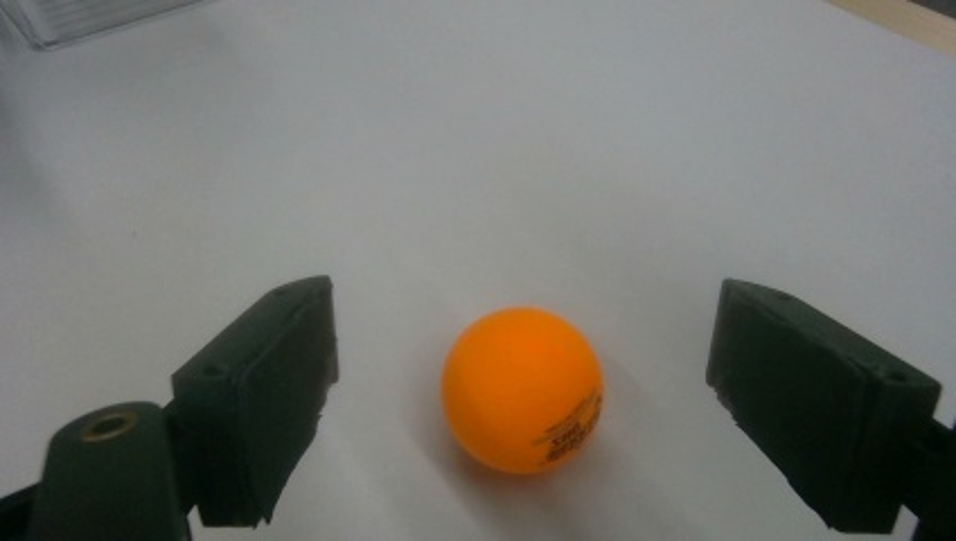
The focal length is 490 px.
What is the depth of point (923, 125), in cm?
22.0
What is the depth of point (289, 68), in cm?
23.6
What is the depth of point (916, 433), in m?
0.064
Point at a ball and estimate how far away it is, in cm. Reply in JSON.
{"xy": [521, 391], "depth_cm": 10.8}
